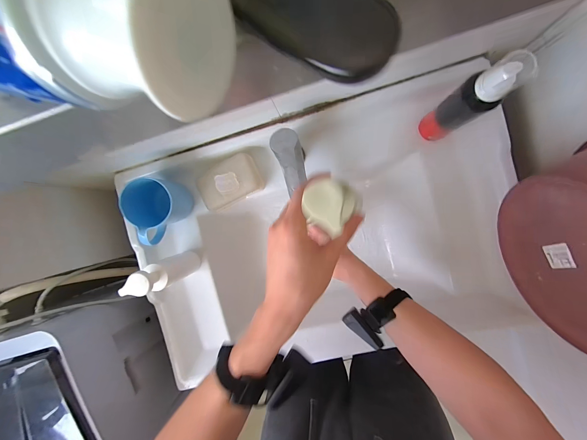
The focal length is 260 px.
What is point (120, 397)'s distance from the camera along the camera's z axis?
19.16 inches

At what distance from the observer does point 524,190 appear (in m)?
0.364

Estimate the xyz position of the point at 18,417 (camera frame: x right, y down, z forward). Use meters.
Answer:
(-0.431, 0.310, 0.410)

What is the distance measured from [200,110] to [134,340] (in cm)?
62.8

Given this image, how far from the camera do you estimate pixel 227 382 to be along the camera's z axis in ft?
0.882

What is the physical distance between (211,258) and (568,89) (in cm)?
66.1

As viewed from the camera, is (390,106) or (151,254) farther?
(151,254)

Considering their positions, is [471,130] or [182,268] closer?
[471,130]

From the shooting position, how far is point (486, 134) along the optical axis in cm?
44.1

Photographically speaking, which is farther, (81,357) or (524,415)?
(81,357)

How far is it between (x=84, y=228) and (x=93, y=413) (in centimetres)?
33.0

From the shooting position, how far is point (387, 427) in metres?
0.434

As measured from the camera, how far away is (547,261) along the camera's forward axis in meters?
0.366

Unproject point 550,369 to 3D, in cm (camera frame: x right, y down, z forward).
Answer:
(60.6, 35.3, 61.7)

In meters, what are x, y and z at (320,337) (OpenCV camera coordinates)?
(0.054, 0.234, 0.521)

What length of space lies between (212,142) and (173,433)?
0.428 metres

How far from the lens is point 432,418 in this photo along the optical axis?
17.55 inches

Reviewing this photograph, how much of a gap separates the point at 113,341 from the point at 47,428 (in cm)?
13.8

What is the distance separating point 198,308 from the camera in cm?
55.9

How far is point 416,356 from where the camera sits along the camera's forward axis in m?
0.364

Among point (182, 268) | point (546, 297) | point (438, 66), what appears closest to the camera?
point (546, 297)

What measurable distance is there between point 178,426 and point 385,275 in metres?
0.486

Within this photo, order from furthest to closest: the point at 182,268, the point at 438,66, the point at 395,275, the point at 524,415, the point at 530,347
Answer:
the point at 530,347 → the point at 395,275 → the point at 182,268 → the point at 438,66 → the point at 524,415
